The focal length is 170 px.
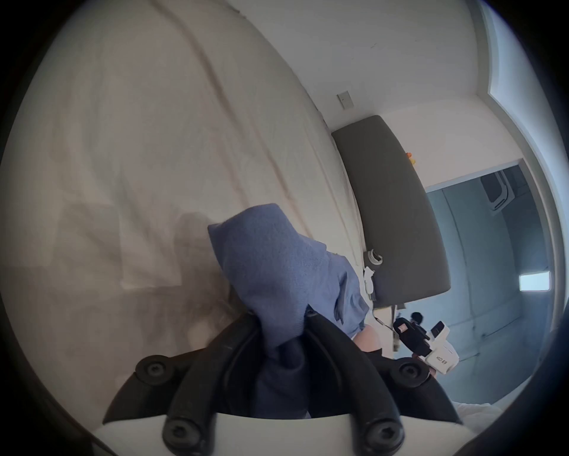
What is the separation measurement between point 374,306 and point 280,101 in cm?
107.2

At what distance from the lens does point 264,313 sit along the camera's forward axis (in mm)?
79

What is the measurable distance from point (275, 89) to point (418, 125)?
1389mm

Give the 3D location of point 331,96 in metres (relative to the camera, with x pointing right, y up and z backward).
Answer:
(0.369, 1.060, -1.045)

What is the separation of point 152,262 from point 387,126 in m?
1.610

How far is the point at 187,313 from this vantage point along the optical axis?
0.289ft

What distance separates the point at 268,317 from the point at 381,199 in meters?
1.135

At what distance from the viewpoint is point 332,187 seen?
55.5 centimetres

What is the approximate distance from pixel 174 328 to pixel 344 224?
0.558 m

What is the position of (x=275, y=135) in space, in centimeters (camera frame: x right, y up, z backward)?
(-1.7, 16.4, -26.7)

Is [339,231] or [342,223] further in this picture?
[342,223]

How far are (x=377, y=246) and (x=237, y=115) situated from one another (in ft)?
3.313

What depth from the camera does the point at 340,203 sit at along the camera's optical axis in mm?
597

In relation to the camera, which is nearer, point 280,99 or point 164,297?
point 164,297

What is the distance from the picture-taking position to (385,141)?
1.045 metres

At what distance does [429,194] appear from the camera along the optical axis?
971mm

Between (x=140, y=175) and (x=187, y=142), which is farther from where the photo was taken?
(x=187, y=142)

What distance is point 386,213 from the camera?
0.944m

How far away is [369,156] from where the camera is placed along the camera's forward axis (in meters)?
1.101

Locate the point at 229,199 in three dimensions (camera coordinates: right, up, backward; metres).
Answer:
(-0.050, 0.027, -0.146)

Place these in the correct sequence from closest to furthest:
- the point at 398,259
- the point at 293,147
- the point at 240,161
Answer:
the point at 240,161, the point at 293,147, the point at 398,259

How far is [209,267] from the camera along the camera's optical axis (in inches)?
4.44

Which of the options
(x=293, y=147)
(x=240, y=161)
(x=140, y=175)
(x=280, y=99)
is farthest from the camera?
(x=280, y=99)
